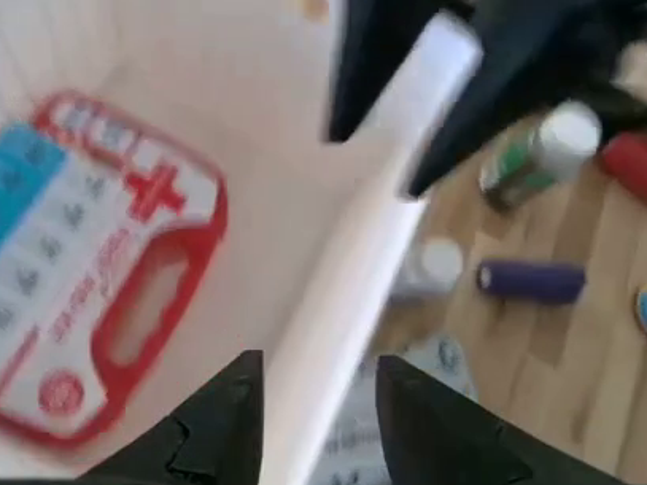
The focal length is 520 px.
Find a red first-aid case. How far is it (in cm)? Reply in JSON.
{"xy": [85, 356], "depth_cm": 35.7}
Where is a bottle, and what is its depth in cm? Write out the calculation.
Position in the image: (544, 153)
Edges: (523, 132), (557, 182)
Size in pixels = sqrt((557 - 523)^2 + (182 - 132)^2) = 60 px
Real size ≈ 5.9 cm
Distance = focal length * real size / size in pixels = 520 * 5.9 / 60 = 51.1 cm
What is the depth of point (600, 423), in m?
0.527
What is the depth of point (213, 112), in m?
0.510
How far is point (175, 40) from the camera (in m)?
0.449
